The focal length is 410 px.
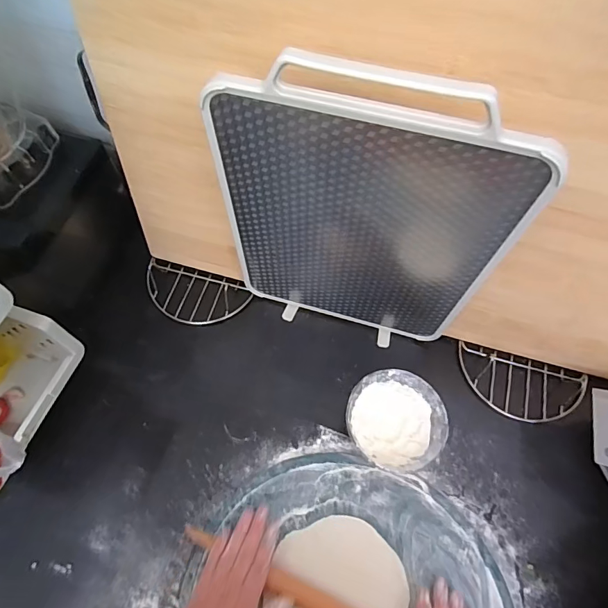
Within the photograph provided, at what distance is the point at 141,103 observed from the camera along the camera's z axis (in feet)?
1.480

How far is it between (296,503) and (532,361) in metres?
0.383

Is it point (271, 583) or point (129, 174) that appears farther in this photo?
point (129, 174)

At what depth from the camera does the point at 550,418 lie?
0.554m

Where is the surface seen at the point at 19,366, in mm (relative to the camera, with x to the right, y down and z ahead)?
(-402, 89, 581)

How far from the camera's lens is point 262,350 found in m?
0.594

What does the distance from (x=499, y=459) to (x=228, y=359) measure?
385 mm

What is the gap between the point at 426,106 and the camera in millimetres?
364

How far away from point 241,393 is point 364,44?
428mm

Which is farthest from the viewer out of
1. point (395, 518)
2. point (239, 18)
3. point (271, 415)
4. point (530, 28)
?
point (271, 415)

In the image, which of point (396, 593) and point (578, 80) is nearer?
point (578, 80)

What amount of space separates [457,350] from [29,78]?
0.642 metres

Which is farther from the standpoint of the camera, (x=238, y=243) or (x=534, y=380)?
(x=534, y=380)

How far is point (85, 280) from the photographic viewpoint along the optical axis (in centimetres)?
62.8

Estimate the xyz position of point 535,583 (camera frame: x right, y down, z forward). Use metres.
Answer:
(0.264, 0.319, 0.470)

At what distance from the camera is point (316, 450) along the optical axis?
0.535 metres

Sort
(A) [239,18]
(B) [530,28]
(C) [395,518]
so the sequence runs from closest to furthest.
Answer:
1. (B) [530,28]
2. (A) [239,18]
3. (C) [395,518]

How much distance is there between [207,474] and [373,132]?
44.0 cm

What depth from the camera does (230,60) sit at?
1.272 ft

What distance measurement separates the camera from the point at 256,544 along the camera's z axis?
0.449 meters

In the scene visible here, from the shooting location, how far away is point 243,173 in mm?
394

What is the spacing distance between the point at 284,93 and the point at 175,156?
0.245 m

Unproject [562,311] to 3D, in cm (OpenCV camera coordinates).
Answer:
(31.8, 0.9, 50.7)
